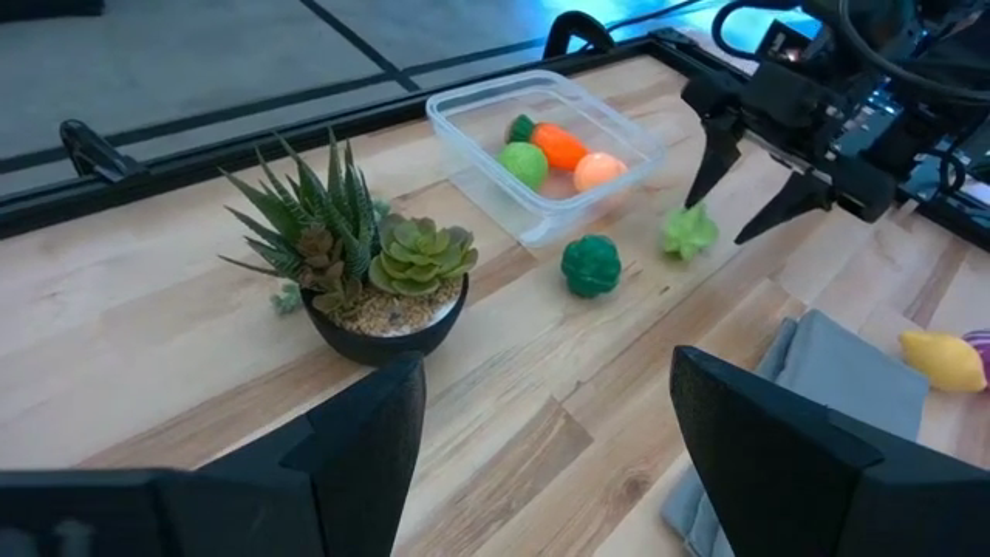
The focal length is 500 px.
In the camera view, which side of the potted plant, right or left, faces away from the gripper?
left

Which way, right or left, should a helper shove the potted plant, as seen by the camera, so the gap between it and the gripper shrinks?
right

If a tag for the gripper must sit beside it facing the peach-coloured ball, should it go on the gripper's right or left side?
right

